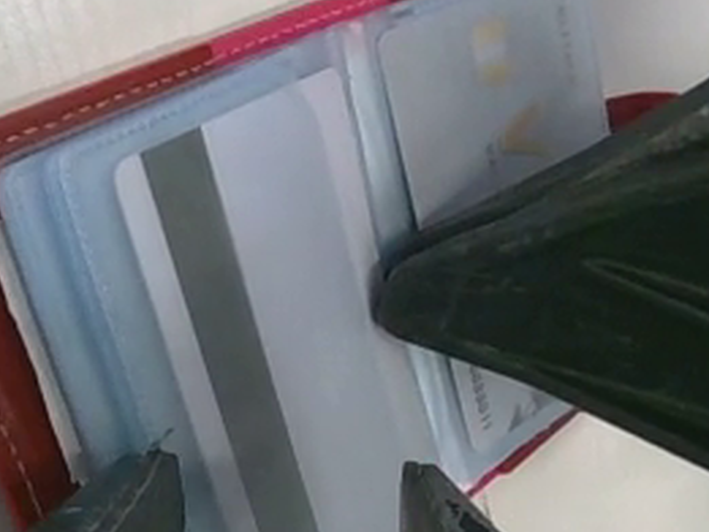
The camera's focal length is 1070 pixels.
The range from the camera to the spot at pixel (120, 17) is 15.5 centimetres.
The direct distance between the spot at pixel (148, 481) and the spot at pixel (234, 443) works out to 3.5 centimetres.
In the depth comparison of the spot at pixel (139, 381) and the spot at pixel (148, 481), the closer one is the spot at pixel (148, 481).
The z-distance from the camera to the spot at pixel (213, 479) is 15.8 centimetres.
